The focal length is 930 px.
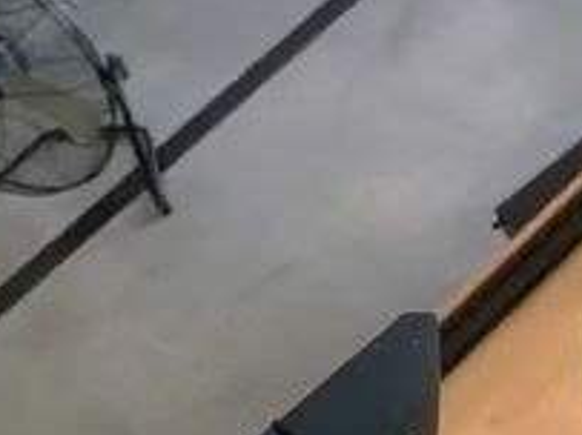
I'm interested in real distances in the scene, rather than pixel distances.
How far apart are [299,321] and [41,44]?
0.710 meters

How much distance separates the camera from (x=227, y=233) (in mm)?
1826

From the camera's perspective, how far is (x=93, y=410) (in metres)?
1.733

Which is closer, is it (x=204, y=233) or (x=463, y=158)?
(x=463, y=158)

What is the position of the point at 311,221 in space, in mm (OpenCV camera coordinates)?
(44, 7, 1762)

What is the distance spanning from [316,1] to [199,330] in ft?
2.649

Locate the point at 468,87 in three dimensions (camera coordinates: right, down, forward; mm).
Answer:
(350, -255, 1783)

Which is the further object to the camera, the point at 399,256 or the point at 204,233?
the point at 204,233

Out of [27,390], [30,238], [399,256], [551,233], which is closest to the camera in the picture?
[551,233]

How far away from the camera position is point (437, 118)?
1.773 meters

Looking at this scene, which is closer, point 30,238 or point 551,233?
point 551,233

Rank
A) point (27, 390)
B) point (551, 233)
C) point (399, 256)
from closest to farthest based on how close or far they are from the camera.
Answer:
1. point (551, 233)
2. point (399, 256)
3. point (27, 390)

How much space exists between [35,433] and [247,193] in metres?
0.581

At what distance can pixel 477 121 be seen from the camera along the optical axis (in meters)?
1.730

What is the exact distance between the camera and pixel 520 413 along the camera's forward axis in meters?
0.532

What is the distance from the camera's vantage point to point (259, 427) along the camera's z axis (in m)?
1.576

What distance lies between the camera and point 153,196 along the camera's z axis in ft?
6.413

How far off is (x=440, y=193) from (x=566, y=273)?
1119 millimetres

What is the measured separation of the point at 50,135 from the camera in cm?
190.4

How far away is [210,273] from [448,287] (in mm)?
471

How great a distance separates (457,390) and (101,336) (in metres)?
1.340

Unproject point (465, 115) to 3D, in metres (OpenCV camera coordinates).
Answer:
(0.338, -0.195, 1.751)

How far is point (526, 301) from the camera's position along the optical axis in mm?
568
